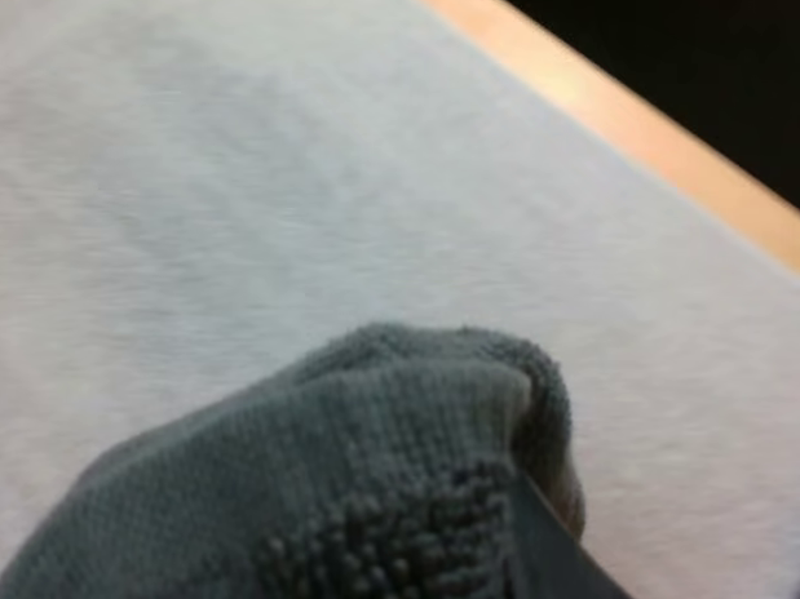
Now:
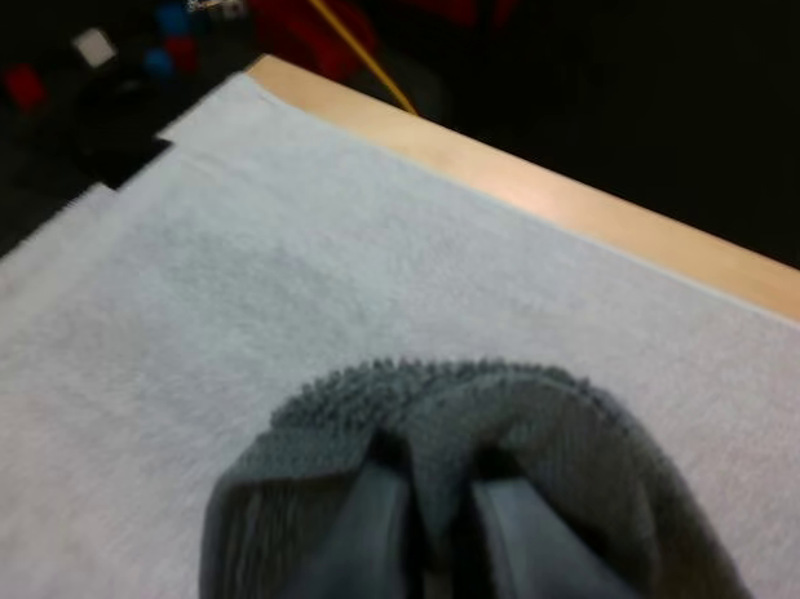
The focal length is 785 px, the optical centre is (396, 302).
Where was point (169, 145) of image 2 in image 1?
out of view
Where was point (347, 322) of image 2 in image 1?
[333, 177]
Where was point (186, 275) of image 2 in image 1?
[162, 81]
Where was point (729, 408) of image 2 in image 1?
[718, 360]
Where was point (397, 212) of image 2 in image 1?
[412, 68]
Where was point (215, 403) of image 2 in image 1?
[169, 231]
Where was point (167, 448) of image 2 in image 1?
[106, 268]
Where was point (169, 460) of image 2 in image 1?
[106, 282]
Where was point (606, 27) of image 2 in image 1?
out of view
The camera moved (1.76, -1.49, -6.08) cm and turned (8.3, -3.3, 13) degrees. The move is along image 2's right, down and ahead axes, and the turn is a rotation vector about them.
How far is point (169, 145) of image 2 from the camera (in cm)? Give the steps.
In image 1: out of view, so can't triangulate
Depth ≈ 78.7 cm
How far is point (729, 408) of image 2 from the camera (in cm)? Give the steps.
In image 1: (718, 360)
Lens distortion: small
Corrected for the turn = (718, 360) rotated by (-8.3, 3.3, -13) degrees = (795, 395)
Parallax in x = 795 − 729 = 66 px
Pixels from centre = 795 − 396 = 399 px
Depth = (focal length × move right − pixels from centre × move ahead) ÷ parallax = (785 × 1.76 − 399 × (-6.08)) ÷ 66 = (1381.6 − (-2425.92)) ÷ 66 = 3807.52 ÷ 66 = 57.7 cm
